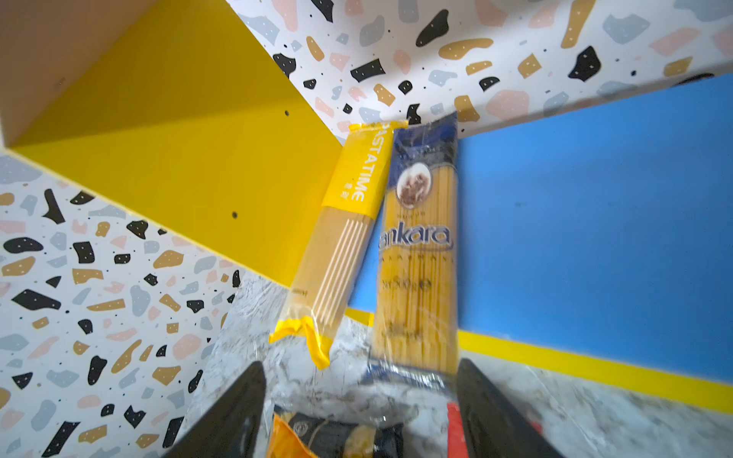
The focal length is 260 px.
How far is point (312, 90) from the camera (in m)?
0.456
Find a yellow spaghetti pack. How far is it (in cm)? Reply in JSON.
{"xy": [314, 309], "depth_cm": 25.0}
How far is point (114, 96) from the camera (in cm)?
17.8
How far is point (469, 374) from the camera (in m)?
0.084
